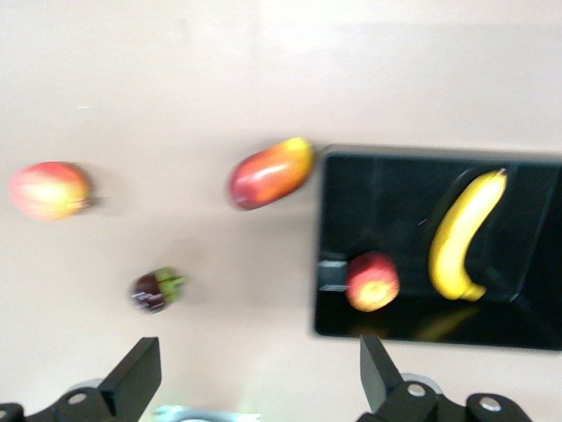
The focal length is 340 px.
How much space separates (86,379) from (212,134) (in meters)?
0.54

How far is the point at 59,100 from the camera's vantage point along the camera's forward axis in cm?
44.9

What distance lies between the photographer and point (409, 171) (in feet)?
1.47

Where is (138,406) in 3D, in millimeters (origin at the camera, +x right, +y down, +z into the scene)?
(-55, 73, 128)

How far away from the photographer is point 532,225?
1.521 feet

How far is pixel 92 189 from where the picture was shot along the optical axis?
493 millimetres

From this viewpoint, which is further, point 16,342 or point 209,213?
point 16,342

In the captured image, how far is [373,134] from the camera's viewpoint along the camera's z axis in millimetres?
435

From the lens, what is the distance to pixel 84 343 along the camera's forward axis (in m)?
0.61

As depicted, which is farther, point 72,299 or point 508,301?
point 72,299

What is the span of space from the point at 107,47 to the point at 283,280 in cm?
39.3

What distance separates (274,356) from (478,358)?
0.34 m

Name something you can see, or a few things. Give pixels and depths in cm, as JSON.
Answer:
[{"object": "green cap", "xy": [157, 289], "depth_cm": 49.7}]

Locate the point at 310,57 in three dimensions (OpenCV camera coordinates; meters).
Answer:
(0.032, -0.189, 0.407)

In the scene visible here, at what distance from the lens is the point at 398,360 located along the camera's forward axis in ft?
1.88

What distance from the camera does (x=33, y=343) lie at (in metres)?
0.62

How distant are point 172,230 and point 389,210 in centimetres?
31.6

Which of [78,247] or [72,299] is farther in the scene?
[72,299]
